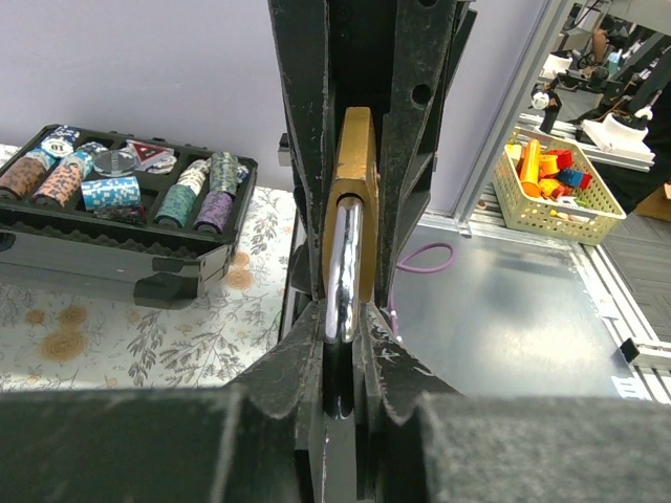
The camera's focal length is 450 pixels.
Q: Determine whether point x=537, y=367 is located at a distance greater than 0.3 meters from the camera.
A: Yes.
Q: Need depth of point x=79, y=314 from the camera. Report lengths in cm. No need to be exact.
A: The camera is 54 centimeters from point x=79, y=314.
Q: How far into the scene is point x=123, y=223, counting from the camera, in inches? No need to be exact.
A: 23 inches, roughly.
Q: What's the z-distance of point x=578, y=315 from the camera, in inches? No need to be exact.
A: About 28 inches.
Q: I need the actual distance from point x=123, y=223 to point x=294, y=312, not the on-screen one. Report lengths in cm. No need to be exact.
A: Around 24 centimeters, point to point.
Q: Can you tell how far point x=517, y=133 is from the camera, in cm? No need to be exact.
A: Somewhere near 101 centimeters.
